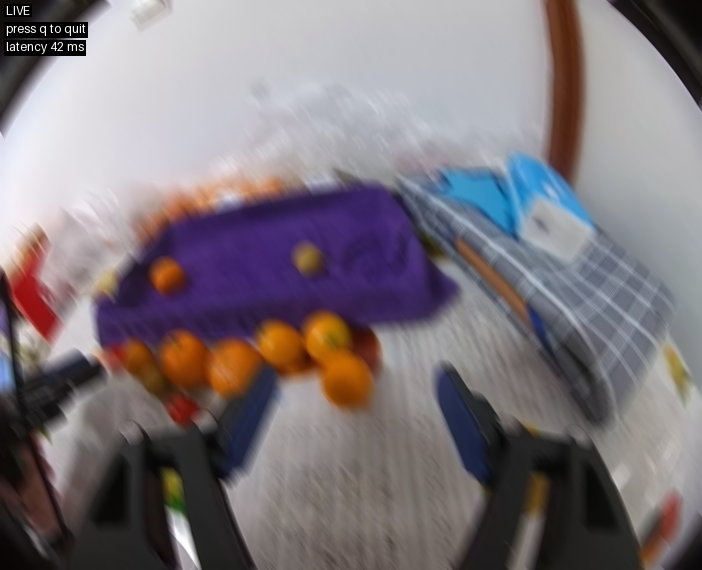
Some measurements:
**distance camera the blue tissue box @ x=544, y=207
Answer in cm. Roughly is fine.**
20

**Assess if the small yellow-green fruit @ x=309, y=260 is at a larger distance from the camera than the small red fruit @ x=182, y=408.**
Yes

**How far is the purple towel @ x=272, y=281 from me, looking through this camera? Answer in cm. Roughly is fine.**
26

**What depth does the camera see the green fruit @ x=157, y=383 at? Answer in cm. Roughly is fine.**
16

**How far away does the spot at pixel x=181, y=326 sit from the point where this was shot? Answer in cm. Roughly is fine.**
19

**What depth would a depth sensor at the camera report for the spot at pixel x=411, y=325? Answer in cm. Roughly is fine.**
21

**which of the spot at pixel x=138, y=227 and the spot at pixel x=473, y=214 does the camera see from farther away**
spot at pixel x=138, y=227

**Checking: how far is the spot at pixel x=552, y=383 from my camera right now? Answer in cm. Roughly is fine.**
15

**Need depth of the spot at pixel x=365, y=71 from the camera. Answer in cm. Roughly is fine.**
34

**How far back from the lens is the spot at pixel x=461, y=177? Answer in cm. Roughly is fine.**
31

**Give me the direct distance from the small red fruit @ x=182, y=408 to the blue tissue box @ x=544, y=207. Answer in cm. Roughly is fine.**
35

